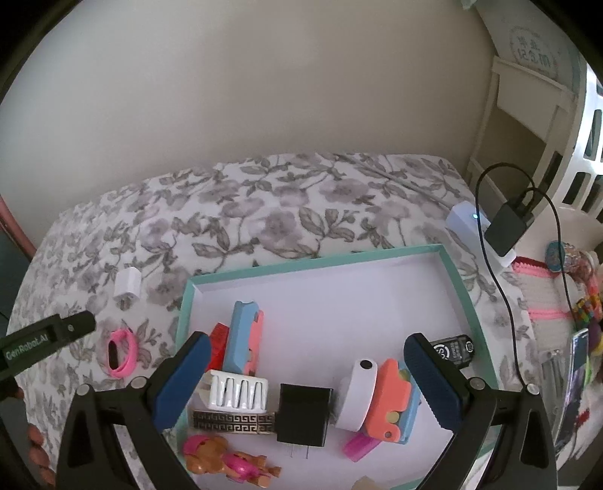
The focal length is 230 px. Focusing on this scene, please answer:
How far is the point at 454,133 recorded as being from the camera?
0.378 meters

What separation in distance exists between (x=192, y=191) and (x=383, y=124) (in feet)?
1.311

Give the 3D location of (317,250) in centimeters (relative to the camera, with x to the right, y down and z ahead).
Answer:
(1.4, -1.8, 27.8)

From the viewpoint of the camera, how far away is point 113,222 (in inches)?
14.36

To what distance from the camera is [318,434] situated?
0.142 meters

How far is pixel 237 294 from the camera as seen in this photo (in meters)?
0.246

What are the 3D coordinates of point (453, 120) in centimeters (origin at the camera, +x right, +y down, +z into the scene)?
(32.3, -31.7, 35.4)

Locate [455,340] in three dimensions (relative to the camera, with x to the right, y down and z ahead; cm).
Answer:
(13.7, 6.8, 17.2)

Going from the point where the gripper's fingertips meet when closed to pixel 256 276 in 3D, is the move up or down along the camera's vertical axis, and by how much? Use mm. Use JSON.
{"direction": "up", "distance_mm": 25}

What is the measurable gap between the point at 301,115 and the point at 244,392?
460mm

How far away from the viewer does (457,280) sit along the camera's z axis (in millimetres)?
210

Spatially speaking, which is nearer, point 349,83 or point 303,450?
point 303,450

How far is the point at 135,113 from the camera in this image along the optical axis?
33.5 centimetres

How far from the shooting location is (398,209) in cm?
30.7

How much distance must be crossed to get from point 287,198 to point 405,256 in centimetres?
19.0

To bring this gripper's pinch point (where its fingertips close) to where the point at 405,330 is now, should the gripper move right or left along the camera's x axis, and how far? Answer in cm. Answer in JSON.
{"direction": "right", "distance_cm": 9.8}

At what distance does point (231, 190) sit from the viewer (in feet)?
1.188

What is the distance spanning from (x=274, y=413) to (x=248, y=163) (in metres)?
0.415

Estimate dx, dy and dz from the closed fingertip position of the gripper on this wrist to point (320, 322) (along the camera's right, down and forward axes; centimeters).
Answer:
(1.3, 1.9, 9.4)

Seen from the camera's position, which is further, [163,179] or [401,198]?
[163,179]

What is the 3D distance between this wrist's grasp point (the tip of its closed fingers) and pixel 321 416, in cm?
8.0

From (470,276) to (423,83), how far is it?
383mm

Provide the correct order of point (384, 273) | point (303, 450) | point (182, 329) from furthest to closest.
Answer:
point (384, 273) → point (182, 329) → point (303, 450)

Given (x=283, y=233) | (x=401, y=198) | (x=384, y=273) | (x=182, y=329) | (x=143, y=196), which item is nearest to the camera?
(x=182, y=329)

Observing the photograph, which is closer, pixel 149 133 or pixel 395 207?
pixel 395 207

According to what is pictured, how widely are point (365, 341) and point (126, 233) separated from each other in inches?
16.99

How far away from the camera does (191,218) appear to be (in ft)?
1.092
